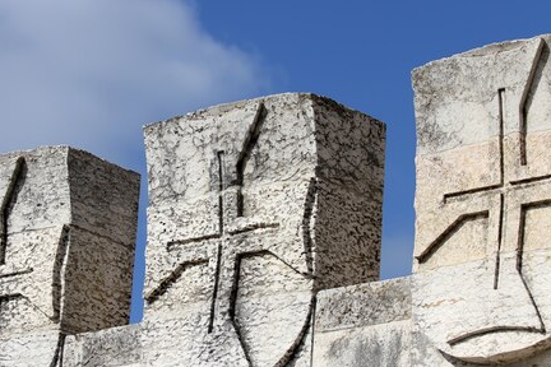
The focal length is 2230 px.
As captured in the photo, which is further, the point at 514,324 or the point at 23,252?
the point at 23,252

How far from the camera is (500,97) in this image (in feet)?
32.3

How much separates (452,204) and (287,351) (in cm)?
106

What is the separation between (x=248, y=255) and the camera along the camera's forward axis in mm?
10519

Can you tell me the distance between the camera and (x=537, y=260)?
9.47 meters

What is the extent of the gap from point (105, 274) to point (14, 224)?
55 cm

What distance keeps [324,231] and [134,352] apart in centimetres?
123

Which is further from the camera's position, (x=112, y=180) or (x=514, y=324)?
(x=112, y=180)

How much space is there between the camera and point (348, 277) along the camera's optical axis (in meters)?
10.5

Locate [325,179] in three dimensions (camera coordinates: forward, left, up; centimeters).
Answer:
(1042, -23, 2)

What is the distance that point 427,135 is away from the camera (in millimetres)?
10061

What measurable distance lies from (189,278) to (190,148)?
2.17 feet

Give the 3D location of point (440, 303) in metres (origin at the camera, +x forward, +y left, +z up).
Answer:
(9.75, -0.72, -0.52)

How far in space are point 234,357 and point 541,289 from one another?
165 cm

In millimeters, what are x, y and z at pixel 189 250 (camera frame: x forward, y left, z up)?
(10740, 414, -322)

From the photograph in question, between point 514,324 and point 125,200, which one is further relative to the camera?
point 125,200

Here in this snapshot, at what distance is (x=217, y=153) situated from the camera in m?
10.8

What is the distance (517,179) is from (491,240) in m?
0.29

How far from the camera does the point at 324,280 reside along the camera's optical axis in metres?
10.3

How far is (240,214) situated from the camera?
10602 millimetres

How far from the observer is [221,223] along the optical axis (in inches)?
419
